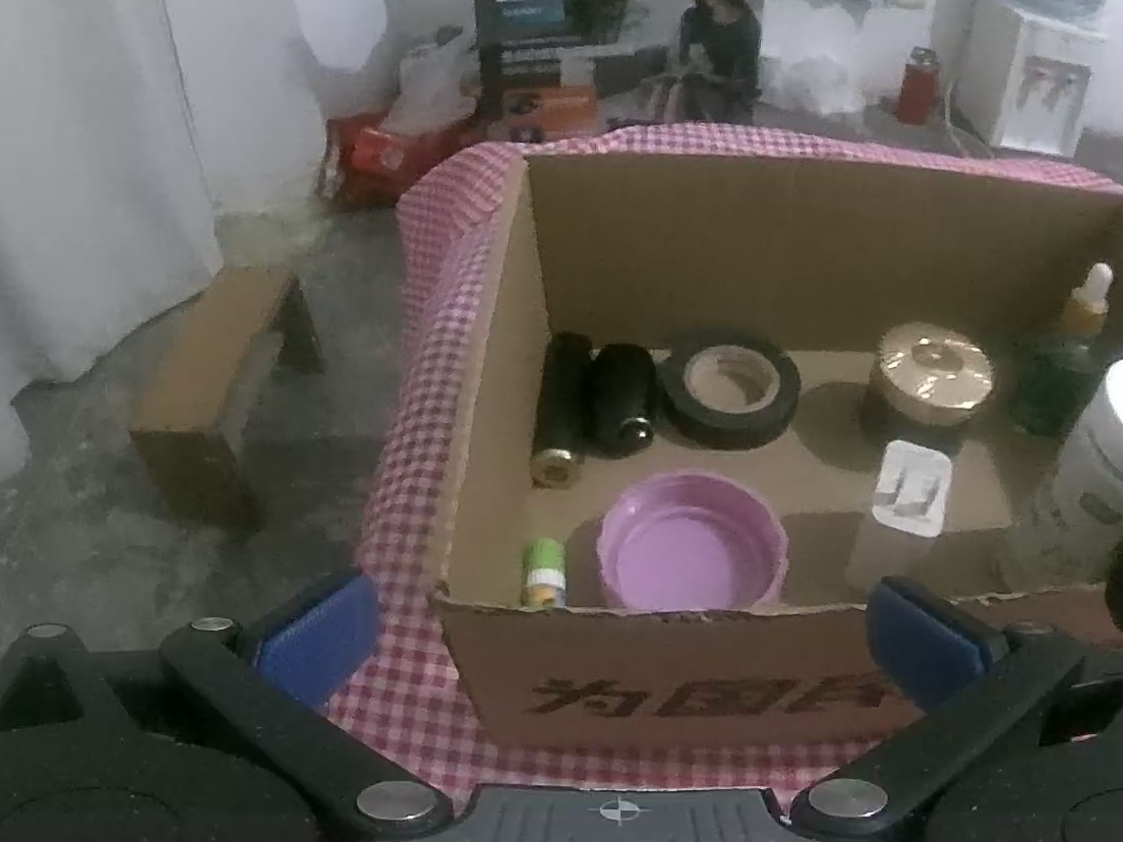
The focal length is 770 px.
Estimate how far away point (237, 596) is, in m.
0.77
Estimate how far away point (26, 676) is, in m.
0.07
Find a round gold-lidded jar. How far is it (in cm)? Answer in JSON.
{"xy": [932, 382], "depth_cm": 31.0}
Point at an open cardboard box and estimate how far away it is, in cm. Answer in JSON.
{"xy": [683, 687], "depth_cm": 20.0}
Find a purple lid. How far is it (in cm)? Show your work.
Position in the image: (693, 555)
Opposite edges: (595, 544), (786, 538)
Apparent size = sqrt((786 - 595)^2 + (544 - 538)^2) = 191 px
Real size: about 7.1 cm
Depth = focal length * real size / apparent size = 770 * 7.1 / 191 = 28.6 cm
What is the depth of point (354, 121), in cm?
125.0
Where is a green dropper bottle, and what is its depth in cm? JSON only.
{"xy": [1069, 362], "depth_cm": 30.6}
